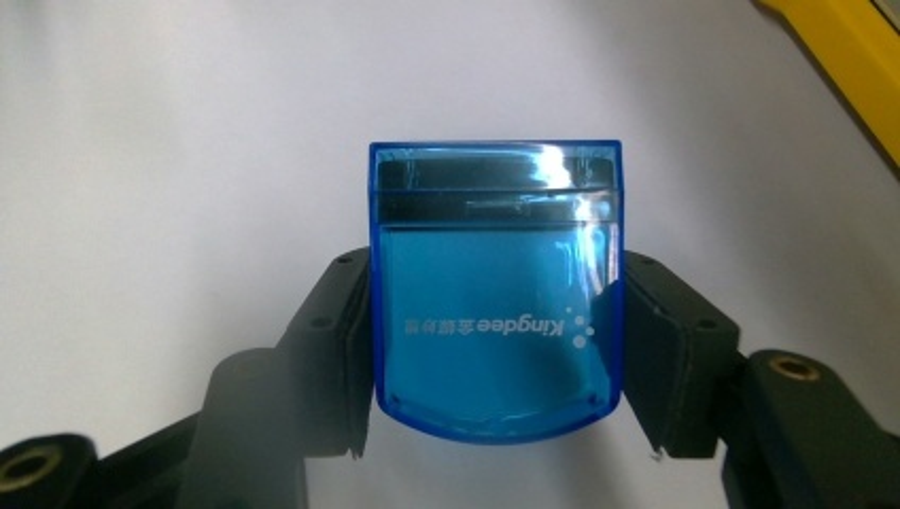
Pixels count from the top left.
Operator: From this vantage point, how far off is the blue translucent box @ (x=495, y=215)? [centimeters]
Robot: In this image, the depth of the blue translucent box @ (x=495, y=215) is roughly 7.7 centimeters.
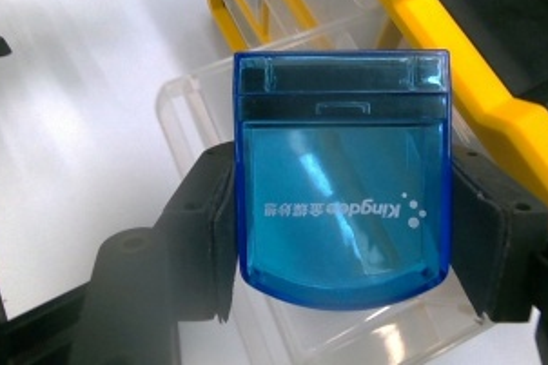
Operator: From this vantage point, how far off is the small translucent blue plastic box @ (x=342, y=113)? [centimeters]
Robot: In this image, the depth of the small translucent blue plastic box @ (x=342, y=113) is roughly 7.8 centimeters.
